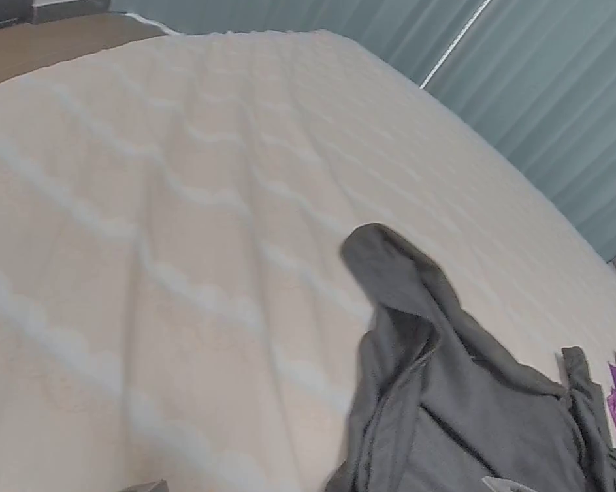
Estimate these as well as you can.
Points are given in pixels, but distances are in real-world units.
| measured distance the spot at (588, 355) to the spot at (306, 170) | 52.7 cm |
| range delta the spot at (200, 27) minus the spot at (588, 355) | 113.9 cm |
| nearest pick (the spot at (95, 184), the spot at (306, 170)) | The spot at (95, 184) |
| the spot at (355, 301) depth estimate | 24.5 cm |
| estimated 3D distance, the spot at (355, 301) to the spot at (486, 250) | 29.2 cm |
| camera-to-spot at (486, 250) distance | 44.1 cm |
